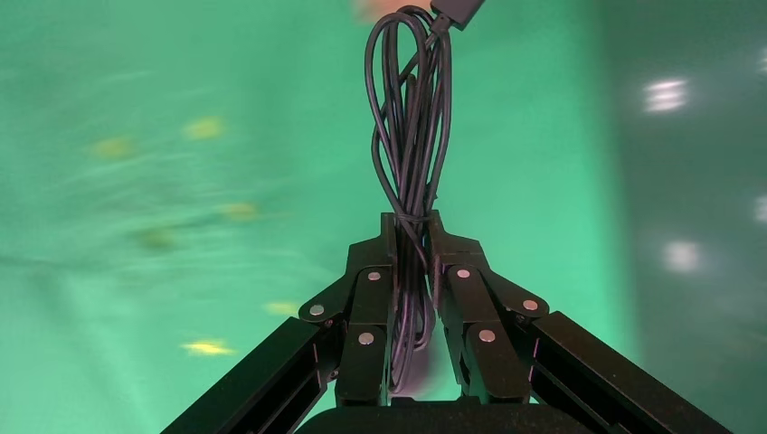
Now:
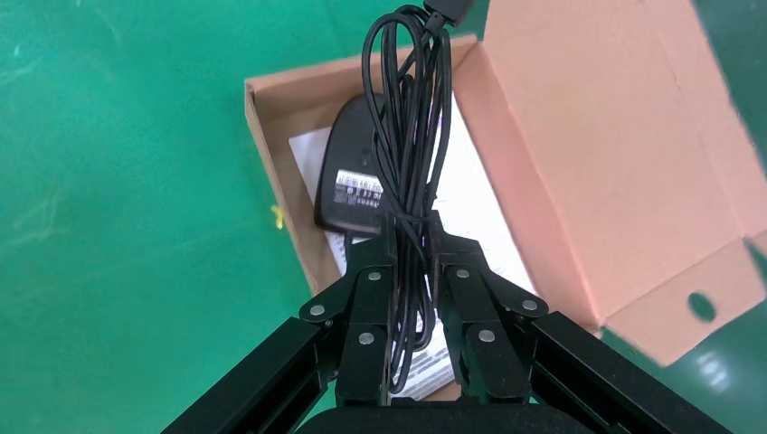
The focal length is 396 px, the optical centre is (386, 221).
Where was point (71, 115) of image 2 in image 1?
out of view
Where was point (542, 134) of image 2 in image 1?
out of view
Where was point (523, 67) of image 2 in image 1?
out of view
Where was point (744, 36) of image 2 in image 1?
out of view
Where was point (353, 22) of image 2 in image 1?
out of view
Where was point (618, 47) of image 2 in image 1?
out of view
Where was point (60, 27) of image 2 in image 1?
out of view
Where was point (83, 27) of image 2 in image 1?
out of view
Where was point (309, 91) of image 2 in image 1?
out of view
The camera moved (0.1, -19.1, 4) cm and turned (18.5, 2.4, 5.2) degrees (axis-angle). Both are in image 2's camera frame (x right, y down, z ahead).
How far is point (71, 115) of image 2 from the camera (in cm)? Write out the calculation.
Match in image 1: out of view, so can't triangulate
Depth by eye ~ 24.1 cm
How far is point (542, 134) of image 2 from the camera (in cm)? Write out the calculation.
Match in image 1: out of view, so can't triangulate
Depth by eye ~ 29.2 cm
